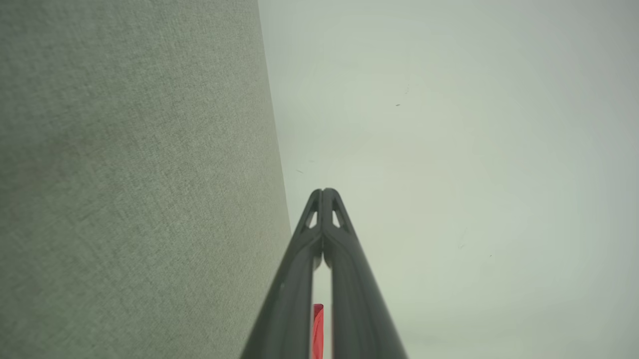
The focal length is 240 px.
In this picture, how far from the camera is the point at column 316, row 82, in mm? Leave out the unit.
446
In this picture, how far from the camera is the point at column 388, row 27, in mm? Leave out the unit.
400
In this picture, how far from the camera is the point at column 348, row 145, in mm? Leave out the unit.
490
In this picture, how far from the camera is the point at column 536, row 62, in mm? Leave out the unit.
396
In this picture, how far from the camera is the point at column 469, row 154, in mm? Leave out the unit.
480
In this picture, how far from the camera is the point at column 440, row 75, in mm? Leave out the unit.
427
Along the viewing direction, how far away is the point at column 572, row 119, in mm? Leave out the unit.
427
